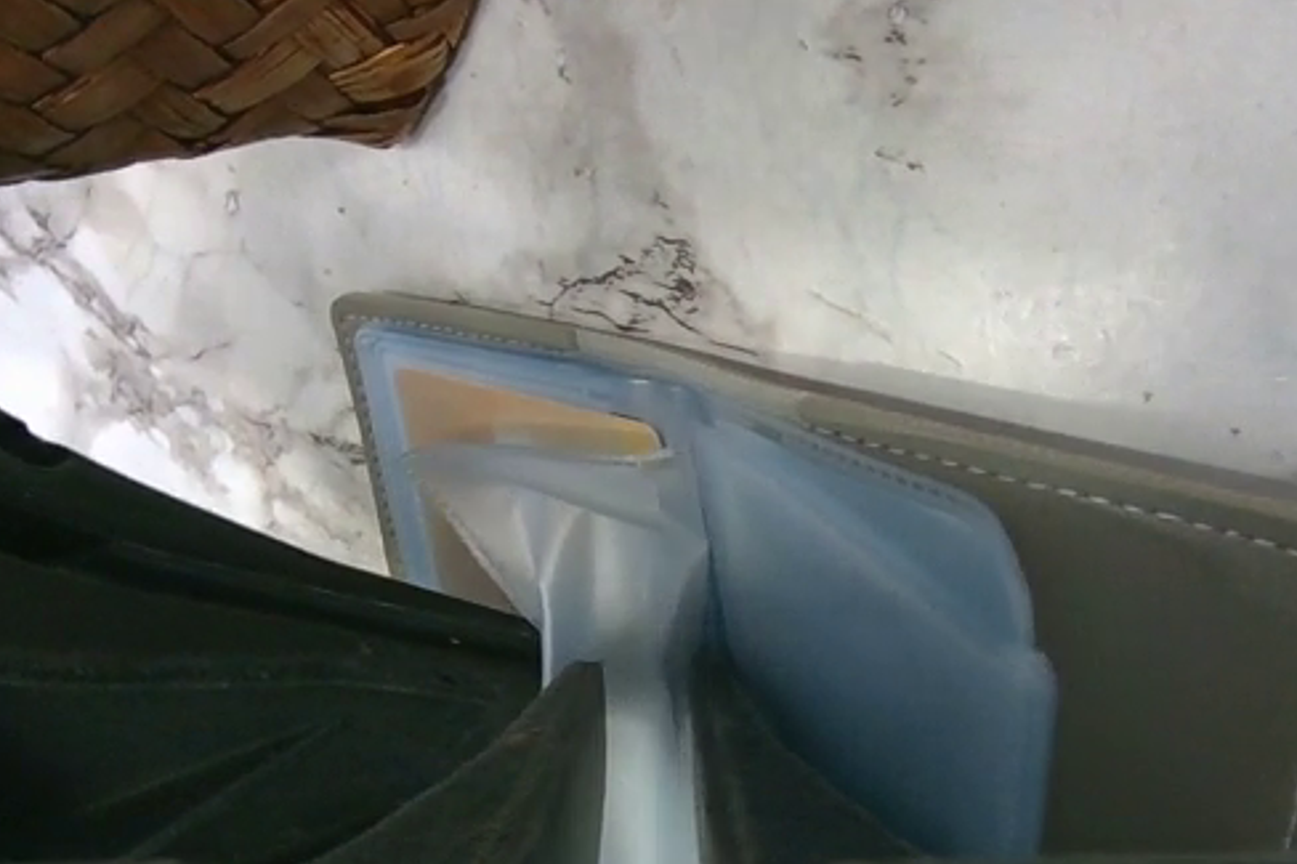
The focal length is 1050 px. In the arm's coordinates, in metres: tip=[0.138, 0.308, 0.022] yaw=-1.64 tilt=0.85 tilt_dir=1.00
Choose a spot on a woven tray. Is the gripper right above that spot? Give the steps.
Woven tray: pixel (17, 41)
Where the gripper would land: (645, 683)
Gap right in the image ≈ -0.048 m
Gap up in the image ≈ 0.084 m
Image right, in the arm's axes = (cos(yaw), sin(yaw)) = (cos(-1.64), sin(-1.64)) = (-0.069, -0.998)
Image up, in the arm's axes = (-sin(yaw), cos(yaw)) = (0.998, -0.069)
Move = gap right × image right + gap up × image up = -0.048 × (-0.069, -0.998) + 0.084 × (0.998, -0.069) = (0.087, 0.042) m
New position = tip + move = (0.138, 0.308) + (0.087, 0.042) = (0.225, 0.350) m
Distance to move = √(0.087² + 0.042²) = 0.097 m
Lined up (within 0.02 m)? 0.097 ≥ 0.02, so no
